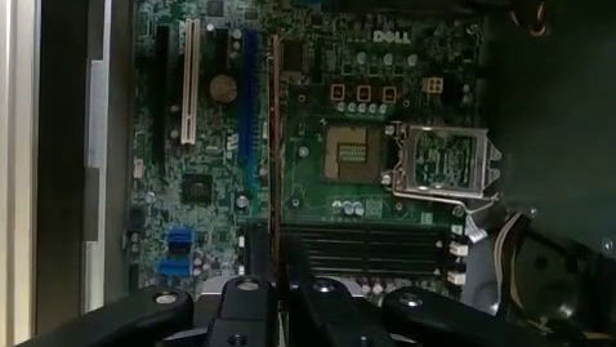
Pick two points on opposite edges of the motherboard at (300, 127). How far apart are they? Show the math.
Real span ≈ 24.0 cm
Endpoints: (135, 125), (485, 130)
Apparent span = sqrt((485 - 135)^2 + (130 - 125)^2) = 350 px
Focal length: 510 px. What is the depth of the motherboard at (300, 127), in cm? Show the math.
Distance = focal length * real span / apparent span = 510 * 24.0 / 350 = 35.0 cm
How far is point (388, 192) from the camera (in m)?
0.367
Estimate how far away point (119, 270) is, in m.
0.345
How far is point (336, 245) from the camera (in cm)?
36.4
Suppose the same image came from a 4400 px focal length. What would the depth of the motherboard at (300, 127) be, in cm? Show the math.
Distance = focal length * real span / apparent span = 4400 * 24.0 / 350 = 301.7 cm
